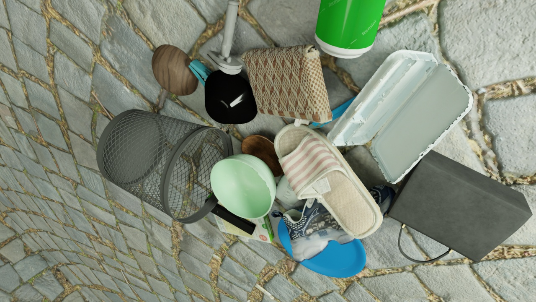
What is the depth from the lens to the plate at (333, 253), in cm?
93.4
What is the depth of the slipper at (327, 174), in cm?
72.5
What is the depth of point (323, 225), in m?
0.745
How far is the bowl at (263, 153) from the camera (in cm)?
83.9
